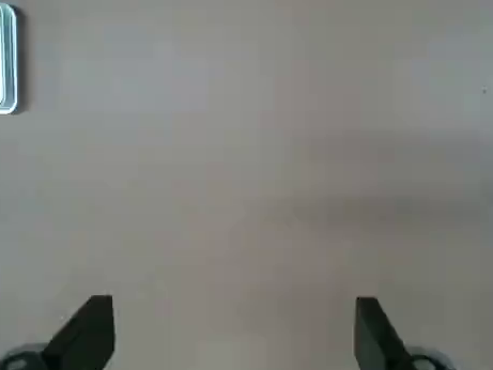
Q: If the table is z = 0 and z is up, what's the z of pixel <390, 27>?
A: Its height is 0.000 m.
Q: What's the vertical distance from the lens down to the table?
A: The camera is at 0.591 m.
